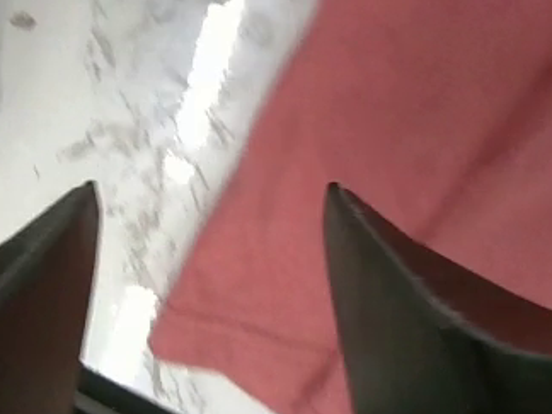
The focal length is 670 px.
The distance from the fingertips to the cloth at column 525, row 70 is 11.4 centimeters.
